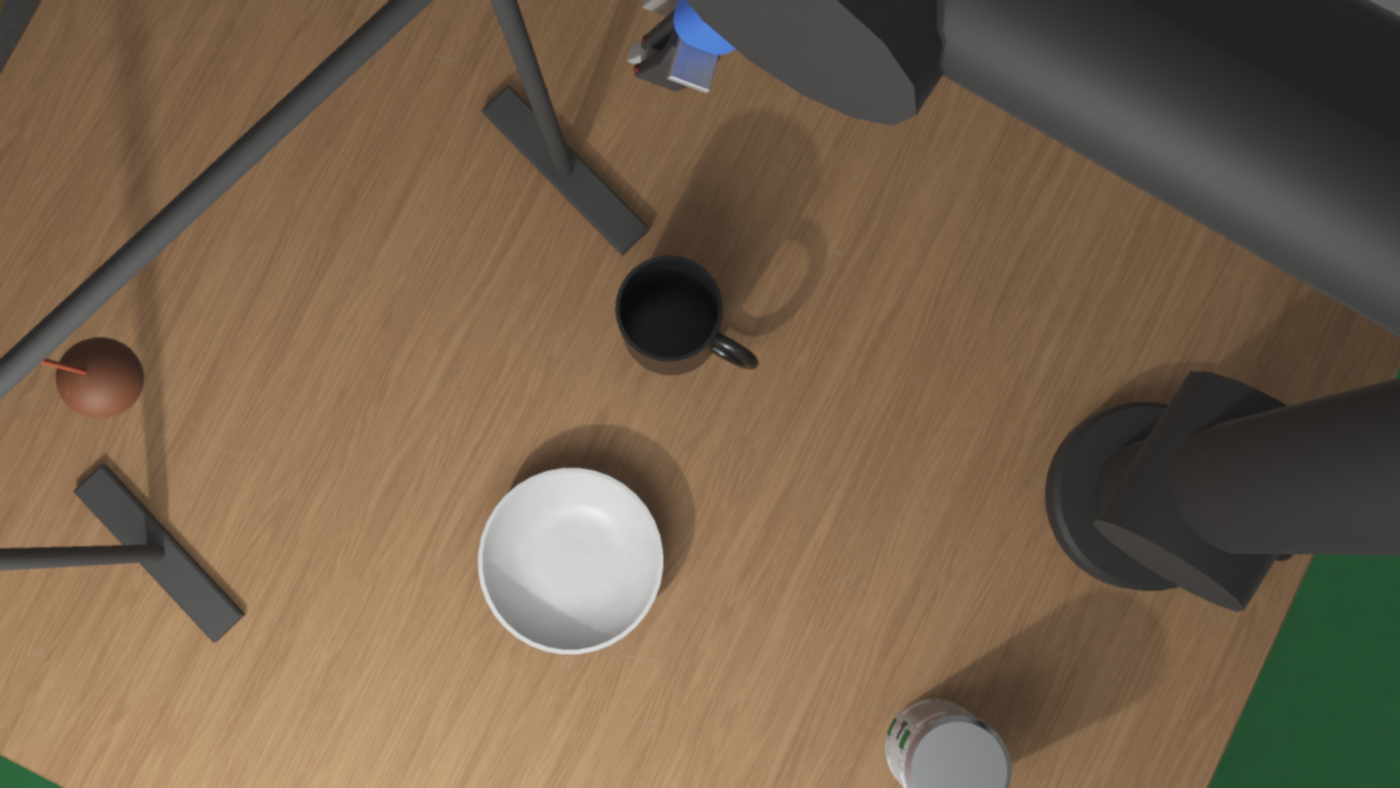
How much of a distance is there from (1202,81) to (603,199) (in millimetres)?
725

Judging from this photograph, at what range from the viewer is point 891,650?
1.099 meters

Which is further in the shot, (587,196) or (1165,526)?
(587,196)

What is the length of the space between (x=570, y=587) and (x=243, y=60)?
49.3cm

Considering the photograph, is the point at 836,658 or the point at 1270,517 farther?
the point at 836,658

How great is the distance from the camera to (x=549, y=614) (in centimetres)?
109.2

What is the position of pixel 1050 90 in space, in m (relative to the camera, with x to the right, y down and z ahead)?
(0.113, -0.098, 0.461)

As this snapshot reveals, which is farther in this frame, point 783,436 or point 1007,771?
point 783,436

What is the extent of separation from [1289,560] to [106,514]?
2.983 feet

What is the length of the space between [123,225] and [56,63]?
0.143m

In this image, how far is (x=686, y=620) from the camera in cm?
110.1

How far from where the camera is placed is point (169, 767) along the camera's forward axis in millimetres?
1089

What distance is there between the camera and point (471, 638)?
3.606ft

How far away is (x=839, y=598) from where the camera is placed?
3.618ft

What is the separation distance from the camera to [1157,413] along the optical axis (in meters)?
1.082

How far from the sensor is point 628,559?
1.098 metres

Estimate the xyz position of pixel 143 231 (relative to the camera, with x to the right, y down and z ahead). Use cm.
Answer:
(-25.8, -7.5, 66.5)
